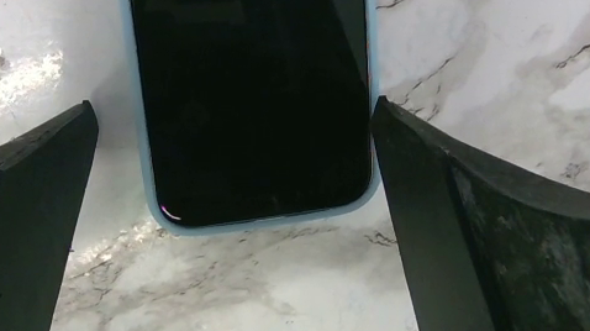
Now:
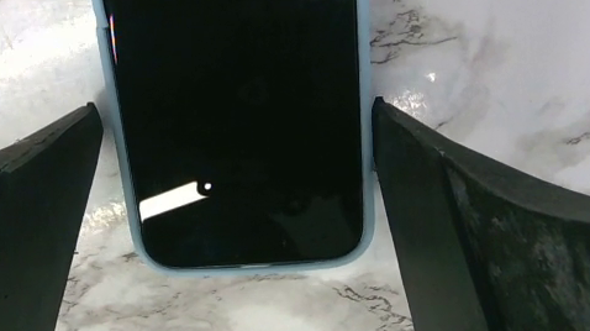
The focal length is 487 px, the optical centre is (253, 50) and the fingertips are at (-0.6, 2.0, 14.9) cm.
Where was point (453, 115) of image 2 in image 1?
[457, 51]
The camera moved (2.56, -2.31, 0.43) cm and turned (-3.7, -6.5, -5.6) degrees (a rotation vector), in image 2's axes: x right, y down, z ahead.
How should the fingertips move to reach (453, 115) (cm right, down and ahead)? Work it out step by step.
In image 1: (457, 51)
Lens distortion: small
With the camera's turn undone = (457, 51) rotated by (3.7, 6.5, 5.6) degrees = (526, 43)
Parallax in x = 526 - 453 = 73 px
Pixels from centre = 526 - 253 = 273 px
Depth = (focal length × move right - pixels from centre × move ahead) / parallax = (487 × 2.56 - 273 × 0.43) / 73 = (1246.72 - 117.39) / 73 = 1129.33 / 73 = 15.5 cm
Right of the camera = (x - centre x) × depth / focal length = (453 - 253) × 15.5 / 487 = 6.4 cm
Down from the camera = (y - centre y) × depth / focal length = (115 - 50) × 15.5 / 487 = 2.1 cm
From the fingertips = (right, down, depth) - fingertips = (6.4, 2.1, 15.5) - (-0.6, 2.0, 14.9) = (7.0, 0.1, 0.6) cm
Between the fingers? no
